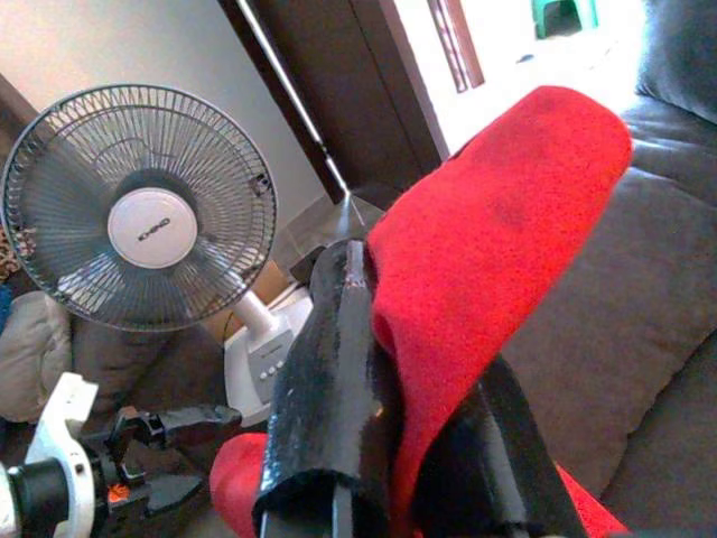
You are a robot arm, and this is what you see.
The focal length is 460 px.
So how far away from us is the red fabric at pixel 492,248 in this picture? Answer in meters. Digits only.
0.060
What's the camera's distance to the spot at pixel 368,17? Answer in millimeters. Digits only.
933
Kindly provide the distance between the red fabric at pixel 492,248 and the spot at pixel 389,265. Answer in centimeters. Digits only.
1.4
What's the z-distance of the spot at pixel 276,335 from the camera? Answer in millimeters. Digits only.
753
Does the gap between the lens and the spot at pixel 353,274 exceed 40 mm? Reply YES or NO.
YES.
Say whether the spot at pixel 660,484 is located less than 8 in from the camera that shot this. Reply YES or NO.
NO.
